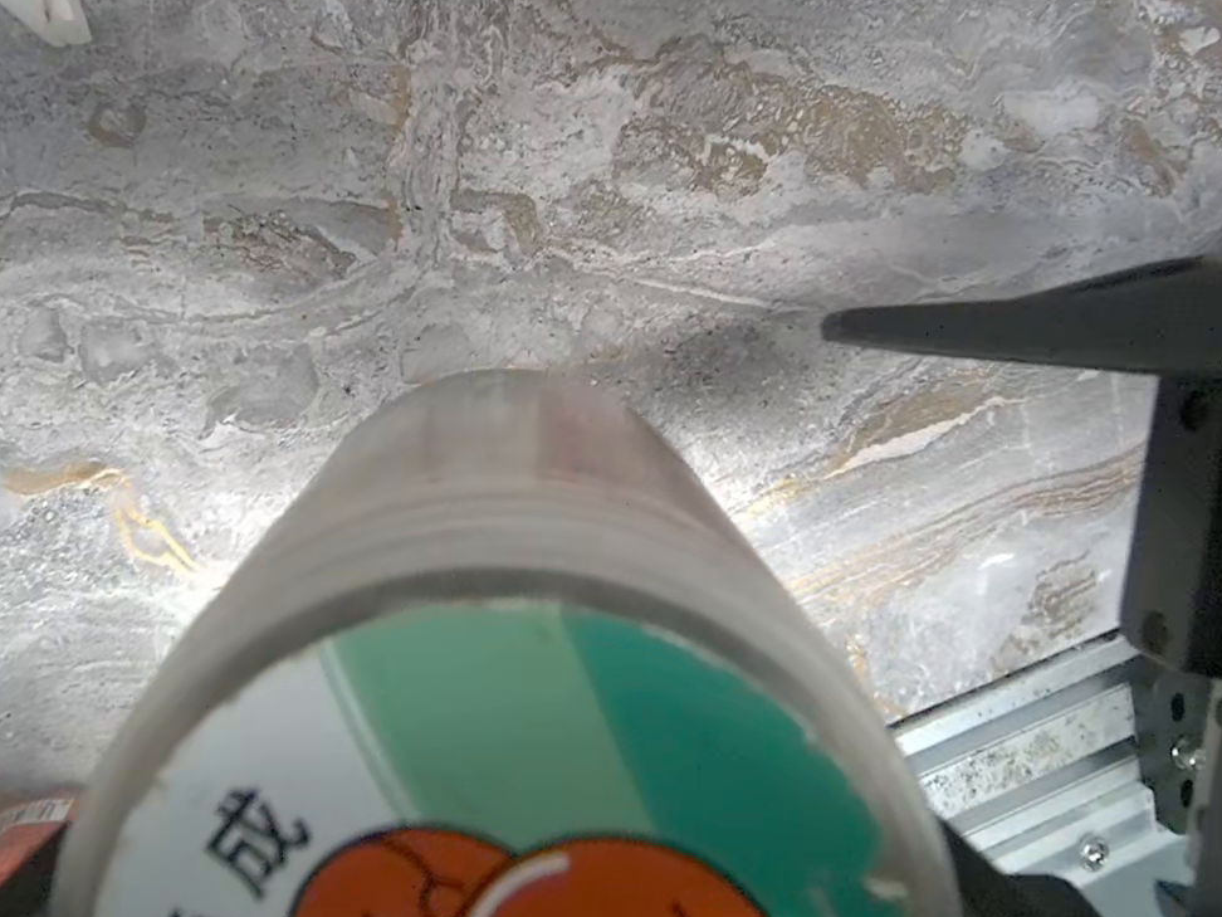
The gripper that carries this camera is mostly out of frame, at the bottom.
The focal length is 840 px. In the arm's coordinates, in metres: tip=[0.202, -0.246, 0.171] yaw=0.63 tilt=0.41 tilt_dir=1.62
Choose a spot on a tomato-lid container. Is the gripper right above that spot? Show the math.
Tomato-lid container: at (509, 891)
Going straight down, the gripper lands at: (505, 869)
Gap right in the image ≈ -0.007 m
Gap up in the image ≈ 0.020 m, ignoring height (the point only appears below the landing spot because of the viewpoint)
Image right, in the arm's axes = (cos(yaw), sin(yaw)) = (cos(0.63), sin(0.63)) = (0.808, 0.589)
Image up, in the arm's axes = (-sin(yaw), cos(yaw)) = (-0.589, 0.808)
Move = gap right × image right + gap up × image up = -0.007 × (0.808, 0.589) + 0.020 × (-0.589, 0.808) = (-0.017, 0.012) m
Target = tip + move = (0.202, -0.246) + (-0.017, 0.012) = (0.185, -0.234) m
Distance to move = √((-0.017)² + 0.012²) = 0.021 m
Lined up (within 0.02 m)? 0.021 ≥ 0.02, so no
